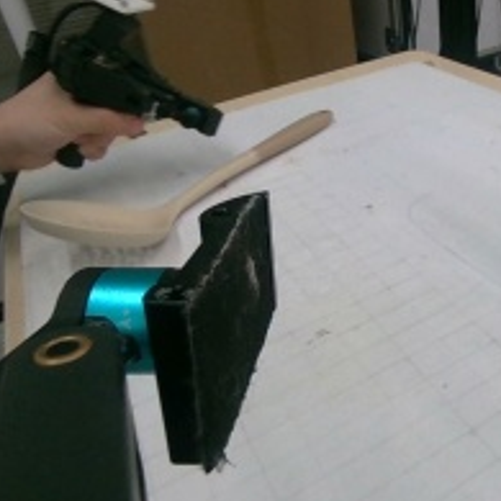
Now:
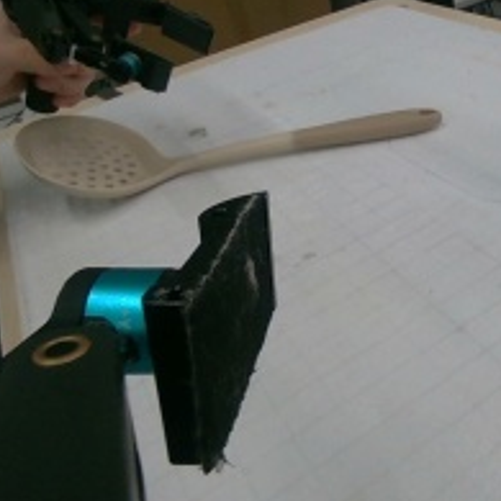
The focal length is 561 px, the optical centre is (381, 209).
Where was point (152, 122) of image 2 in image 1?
[174, 167]
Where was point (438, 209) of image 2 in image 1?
[455, 292]
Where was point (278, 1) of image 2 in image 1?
[304, 38]
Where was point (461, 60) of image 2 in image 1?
[485, 128]
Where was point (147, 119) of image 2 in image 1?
[169, 164]
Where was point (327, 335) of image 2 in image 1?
[336, 425]
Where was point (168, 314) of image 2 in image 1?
on the gripper
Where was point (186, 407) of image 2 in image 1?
on the gripper
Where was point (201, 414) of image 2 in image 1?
on the gripper
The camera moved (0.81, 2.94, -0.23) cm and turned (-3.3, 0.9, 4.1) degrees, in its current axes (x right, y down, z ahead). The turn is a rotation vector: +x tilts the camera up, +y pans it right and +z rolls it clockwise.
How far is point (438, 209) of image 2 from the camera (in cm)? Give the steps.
In image 1: (455, 292)
Lens distortion: small
Corrected for the turn = (455, 292) rotated by (3.3, -0.9, -4.1) degrees = (450, 254)
Shift in y = 254 - 209 = 45 px
Pixels from centre = 254 - 209 = 45 px
Depth = (focal length * move down - pixels from centre * move ahead) / shift = (561 * 2.94 - 45 * (-0.23)) / 45 = (1649.34 - (-10.35)) / 45 = 1659.69 / 45 = 36.9 cm
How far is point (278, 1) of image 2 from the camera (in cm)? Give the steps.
In image 1: (304, 38)
Lens distortion: small
Corrected for the turn = (304, 38) rotated by (3.3, -0.9, -4.1) degrees = (280, 8)
Shift in y = 8 - 1 = 7 px, too small to triangulate
Depth by eye ~ 196.6 cm
